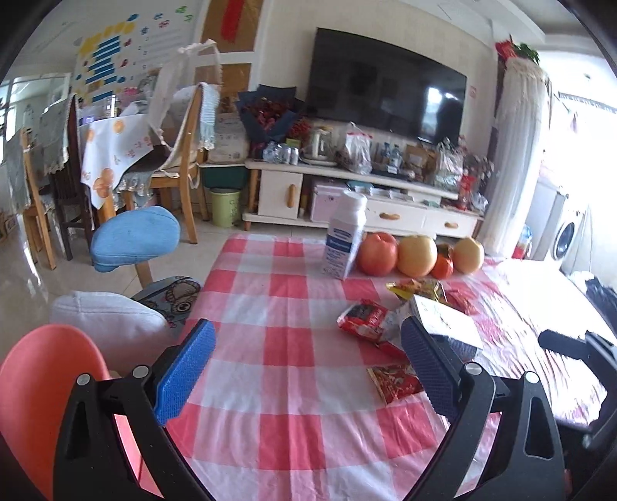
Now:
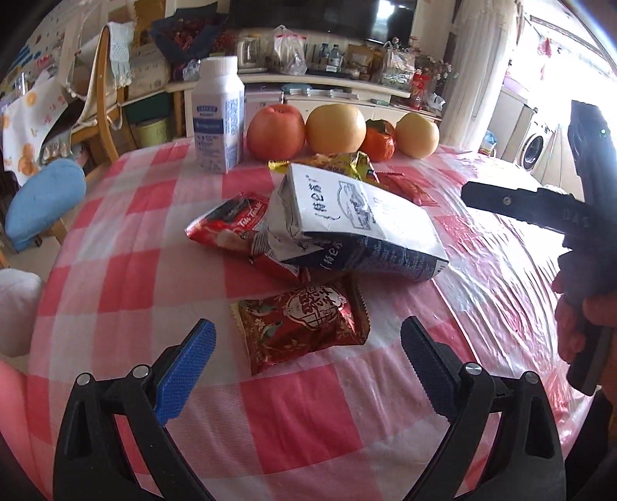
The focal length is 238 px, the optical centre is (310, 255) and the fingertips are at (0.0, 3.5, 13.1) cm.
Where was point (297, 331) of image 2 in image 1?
[413, 381]
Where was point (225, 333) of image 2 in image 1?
[365, 384]
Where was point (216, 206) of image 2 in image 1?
[351, 306]
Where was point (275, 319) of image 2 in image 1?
[401, 375]
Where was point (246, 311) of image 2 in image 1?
[380, 372]
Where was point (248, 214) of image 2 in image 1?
[374, 316]
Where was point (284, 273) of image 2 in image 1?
[399, 353]
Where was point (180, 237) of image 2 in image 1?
[325, 324]
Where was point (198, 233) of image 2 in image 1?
[345, 324]
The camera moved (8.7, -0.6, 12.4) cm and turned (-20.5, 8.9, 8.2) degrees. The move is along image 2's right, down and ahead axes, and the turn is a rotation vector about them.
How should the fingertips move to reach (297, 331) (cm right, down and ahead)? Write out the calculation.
Same point in image 1: (413, 381)
Lens distortion: too large to triangulate
Depth: about 11.8 cm
Right of the camera = (x - centre x) * depth / focal length = (297 - 310) * 11.8 / 238 = -0.6 cm
Down from the camera = (y - centre y) * depth / focal length = (331 - 255) * 11.8 / 238 = 3.8 cm
From the fingertips = (right, down, depth) - fingertips = (-0.6, 3.8, 11.8) - (0.0, 3.5, 13.1) = (-0.6, 0.3, -1.3) cm
Is that point where the fingertips would close? yes
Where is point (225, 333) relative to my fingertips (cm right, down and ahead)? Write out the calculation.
Same point in image 1: (365, 384)
Lens distortion: too large to triangulate
Depth: about 13.5 cm
Right of the camera: about -5.3 cm
Down from the camera: about 4.9 cm
From the fingertips = (right, down, depth) - fingertips = (-5.3, 4.9, 13.5) - (0.0, 3.5, 13.1) = (-5.3, 1.4, 0.4) cm
Is that point where the fingertips would close? no
